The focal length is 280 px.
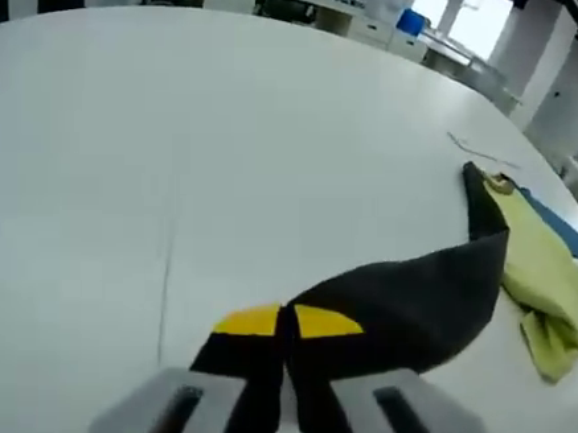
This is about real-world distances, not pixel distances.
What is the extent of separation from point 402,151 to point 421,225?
0.464ft

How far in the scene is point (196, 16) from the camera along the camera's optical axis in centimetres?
63.0

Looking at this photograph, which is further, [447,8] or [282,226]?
[447,8]

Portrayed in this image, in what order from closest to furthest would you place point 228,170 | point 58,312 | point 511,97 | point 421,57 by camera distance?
point 58,312
point 228,170
point 421,57
point 511,97

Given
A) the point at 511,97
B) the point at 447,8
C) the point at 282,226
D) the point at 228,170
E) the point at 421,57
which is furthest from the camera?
the point at 447,8

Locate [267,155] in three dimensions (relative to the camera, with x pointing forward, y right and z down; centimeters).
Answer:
(28.4, -2.2, -6.4)

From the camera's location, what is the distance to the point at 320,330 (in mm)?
93

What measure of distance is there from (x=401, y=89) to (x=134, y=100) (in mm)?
571

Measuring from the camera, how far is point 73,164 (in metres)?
0.206

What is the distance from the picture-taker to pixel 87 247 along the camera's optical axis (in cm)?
16.5

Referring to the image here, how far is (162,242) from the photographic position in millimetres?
189

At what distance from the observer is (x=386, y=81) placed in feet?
1.924

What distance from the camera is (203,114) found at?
30.5 cm

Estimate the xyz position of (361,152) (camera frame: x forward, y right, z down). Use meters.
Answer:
(0.335, 0.092, -0.079)

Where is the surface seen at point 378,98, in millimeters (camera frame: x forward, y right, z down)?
(487, 177, -227)

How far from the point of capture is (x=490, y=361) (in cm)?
17.9

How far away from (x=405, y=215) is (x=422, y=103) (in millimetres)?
426

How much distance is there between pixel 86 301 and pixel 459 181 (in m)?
0.458

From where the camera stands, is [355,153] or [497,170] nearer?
[355,153]

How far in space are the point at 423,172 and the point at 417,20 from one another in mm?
2501

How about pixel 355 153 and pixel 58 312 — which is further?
pixel 355 153

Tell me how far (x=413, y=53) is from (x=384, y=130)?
230.7cm

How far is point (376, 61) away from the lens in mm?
700
